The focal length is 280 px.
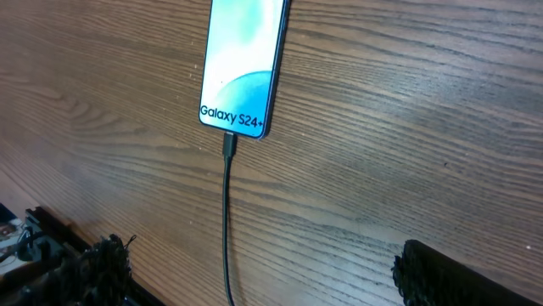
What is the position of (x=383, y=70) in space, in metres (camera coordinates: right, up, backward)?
(0.081, 0.058, -0.194)

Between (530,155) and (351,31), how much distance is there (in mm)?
136

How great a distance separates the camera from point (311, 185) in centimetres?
22.7

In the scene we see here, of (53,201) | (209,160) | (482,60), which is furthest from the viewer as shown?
(53,201)

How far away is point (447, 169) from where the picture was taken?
7.18 inches

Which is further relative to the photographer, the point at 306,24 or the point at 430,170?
the point at 306,24

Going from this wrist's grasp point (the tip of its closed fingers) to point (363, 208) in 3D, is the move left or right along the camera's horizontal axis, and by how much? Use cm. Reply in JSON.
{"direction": "right", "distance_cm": 7.2}

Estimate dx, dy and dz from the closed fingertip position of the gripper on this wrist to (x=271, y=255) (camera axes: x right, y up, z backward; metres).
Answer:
(0.002, -0.059, -0.156)

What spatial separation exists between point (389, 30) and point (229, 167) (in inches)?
6.73

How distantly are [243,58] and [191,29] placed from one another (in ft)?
0.251

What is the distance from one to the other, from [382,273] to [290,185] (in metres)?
0.097

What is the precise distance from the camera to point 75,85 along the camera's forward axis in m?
0.371

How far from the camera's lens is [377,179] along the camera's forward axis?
0.204m

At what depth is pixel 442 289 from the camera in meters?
0.073

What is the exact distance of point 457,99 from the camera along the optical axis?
17.6 cm

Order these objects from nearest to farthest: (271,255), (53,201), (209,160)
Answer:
(271,255) < (209,160) < (53,201)

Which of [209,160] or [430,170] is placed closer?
[430,170]

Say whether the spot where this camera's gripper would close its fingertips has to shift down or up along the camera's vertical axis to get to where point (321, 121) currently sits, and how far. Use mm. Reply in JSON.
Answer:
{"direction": "up", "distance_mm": 58}

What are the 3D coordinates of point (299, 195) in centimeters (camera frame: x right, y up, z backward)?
(2.5, -3.6, -23.3)

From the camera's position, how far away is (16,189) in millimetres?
494

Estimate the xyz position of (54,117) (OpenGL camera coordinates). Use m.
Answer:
(-0.319, 0.051, -0.405)

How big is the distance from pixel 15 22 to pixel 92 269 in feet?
1.819

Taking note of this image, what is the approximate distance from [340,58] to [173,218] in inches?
9.35

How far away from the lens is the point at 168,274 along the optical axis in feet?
1.043

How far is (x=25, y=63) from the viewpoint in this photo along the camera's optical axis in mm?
430

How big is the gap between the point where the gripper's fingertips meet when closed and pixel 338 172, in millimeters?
134

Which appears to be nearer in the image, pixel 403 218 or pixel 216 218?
pixel 403 218
